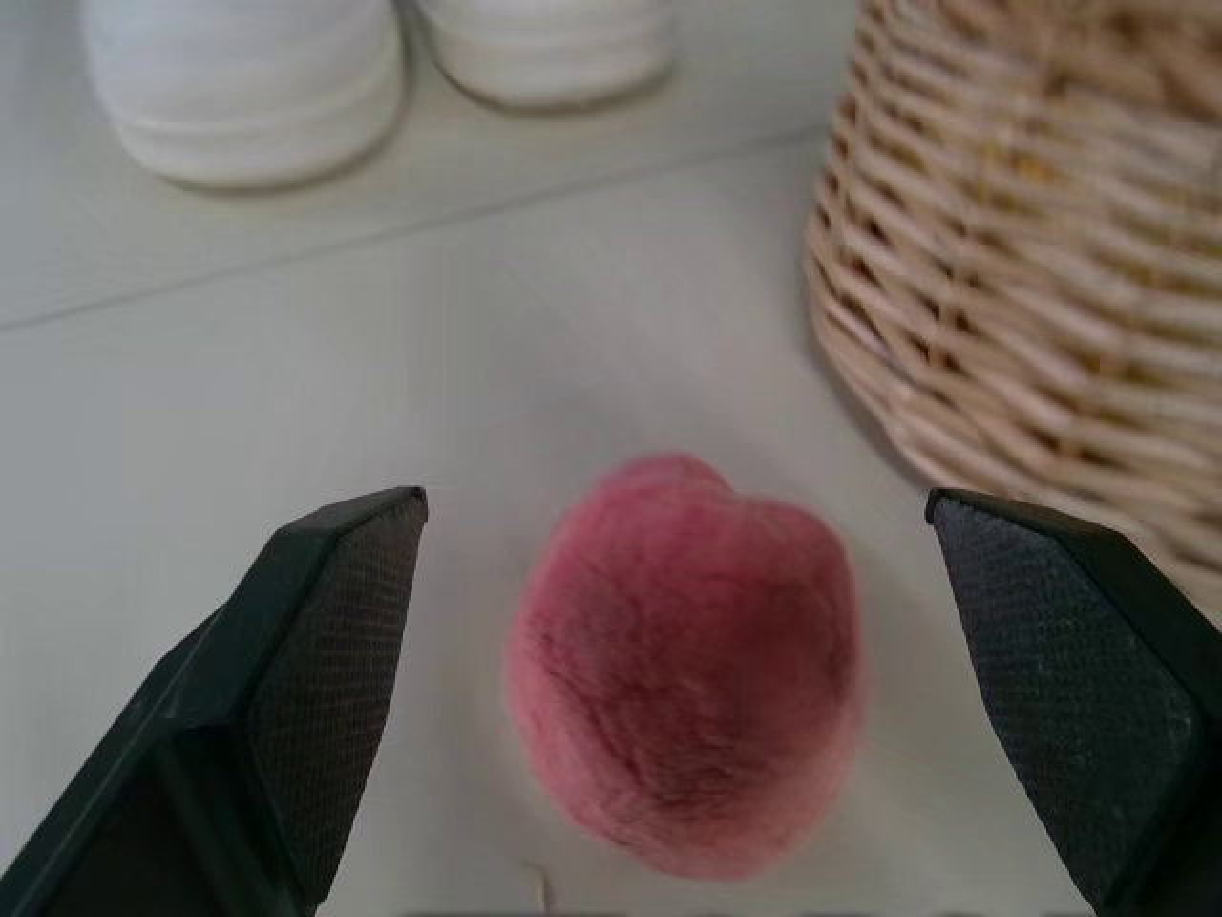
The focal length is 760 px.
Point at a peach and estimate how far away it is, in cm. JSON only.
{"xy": [682, 663], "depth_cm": 10.7}
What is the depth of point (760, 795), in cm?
10.5
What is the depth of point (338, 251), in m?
0.24
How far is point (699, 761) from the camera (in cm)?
10.4
